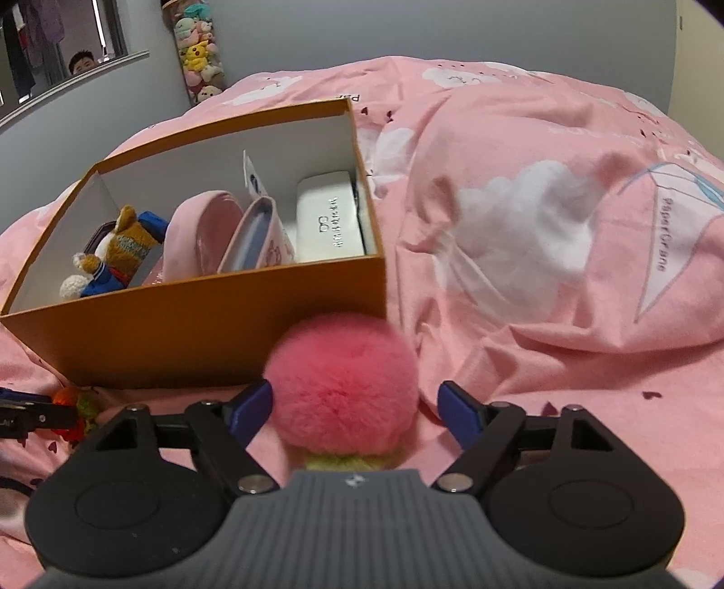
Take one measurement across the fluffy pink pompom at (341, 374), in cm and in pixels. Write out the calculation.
Actual span ≈ 7.1 cm
Endpoints: (341, 313), (341, 454)
Apparent span = 454 - 313 = 141 px
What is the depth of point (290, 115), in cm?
28.2
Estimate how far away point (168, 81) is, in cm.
156.9
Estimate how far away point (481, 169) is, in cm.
23.2
